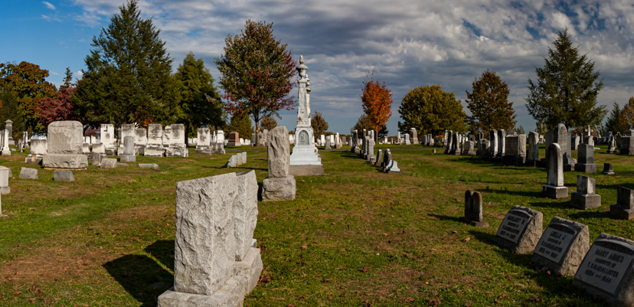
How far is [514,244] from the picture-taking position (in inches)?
275

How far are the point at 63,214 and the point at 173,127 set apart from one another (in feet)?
57.7

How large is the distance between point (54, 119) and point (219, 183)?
55587 millimetres

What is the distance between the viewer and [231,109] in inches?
1665

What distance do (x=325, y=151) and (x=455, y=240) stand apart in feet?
96.8

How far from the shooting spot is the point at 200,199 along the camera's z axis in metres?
3.91

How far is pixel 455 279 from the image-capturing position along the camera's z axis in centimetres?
570

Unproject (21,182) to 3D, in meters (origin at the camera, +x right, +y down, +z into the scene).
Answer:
(-9.48, 0.93, 12.17)

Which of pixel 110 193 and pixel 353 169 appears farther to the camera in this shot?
pixel 353 169

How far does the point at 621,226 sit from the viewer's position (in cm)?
834

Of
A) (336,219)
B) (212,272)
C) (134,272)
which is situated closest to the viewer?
(212,272)

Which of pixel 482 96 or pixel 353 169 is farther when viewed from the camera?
pixel 482 96

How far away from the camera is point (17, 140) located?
47.0m

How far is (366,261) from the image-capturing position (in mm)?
6592

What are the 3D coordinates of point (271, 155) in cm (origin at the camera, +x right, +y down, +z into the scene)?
(-135, 7, 1145)

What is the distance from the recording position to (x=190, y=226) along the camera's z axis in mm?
3980

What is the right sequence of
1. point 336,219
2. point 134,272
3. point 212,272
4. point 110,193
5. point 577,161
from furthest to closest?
1. point 577,161
2. point 110,193
3. point 336,219
4. point 134,272
5. point 212,272

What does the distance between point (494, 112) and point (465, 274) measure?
55.5 metres

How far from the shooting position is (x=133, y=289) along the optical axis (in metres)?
5.29

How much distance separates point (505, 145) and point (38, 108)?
5501cm

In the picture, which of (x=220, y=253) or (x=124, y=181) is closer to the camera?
(x=220, y=253)

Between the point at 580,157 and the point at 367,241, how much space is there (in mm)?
14253

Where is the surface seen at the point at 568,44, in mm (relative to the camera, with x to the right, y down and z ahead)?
(28192, -12284, 45062)
